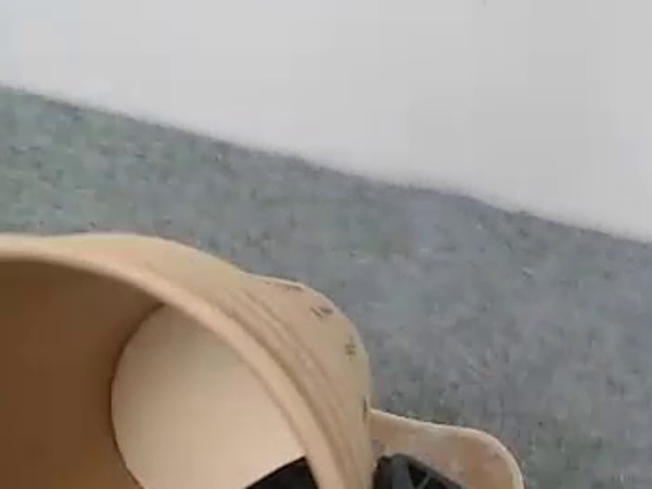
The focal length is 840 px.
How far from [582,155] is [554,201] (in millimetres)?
38

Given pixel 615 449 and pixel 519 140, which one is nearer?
pixel 615 449

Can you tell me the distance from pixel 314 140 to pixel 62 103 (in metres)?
0.140

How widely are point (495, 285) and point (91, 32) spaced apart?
25.5cm

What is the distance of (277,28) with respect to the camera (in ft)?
1.500

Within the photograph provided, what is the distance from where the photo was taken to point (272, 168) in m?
0.495

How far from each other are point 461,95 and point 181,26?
15.3cm

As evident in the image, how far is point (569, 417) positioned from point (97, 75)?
1.042ft

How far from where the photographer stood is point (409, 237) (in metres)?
0.481

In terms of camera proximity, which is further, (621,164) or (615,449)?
(621,164)

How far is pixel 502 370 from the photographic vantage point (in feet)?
1.429

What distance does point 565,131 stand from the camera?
1.566ft

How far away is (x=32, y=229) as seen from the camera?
441mm

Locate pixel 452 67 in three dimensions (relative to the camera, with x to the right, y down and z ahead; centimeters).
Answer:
(6.9, -9.5, 45.9)

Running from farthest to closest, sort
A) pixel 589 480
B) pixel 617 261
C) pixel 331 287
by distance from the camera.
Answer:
pixel 617 261 → pixel 331 287 → pixel 589 480

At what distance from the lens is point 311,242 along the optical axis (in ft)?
1.530

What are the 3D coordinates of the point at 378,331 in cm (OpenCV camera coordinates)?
(2.7, 4.6, 43.7)

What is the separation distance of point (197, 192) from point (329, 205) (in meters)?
0.073

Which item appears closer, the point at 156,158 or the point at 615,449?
the point at 615,449

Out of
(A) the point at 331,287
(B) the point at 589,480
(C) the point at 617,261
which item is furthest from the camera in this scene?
(C) the point at 617,261

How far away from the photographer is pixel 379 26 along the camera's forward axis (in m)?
0.448

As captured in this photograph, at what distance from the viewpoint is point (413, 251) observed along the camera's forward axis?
475 mm

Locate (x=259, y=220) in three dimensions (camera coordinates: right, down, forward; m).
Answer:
(-0.036, -0.013, 0.469)
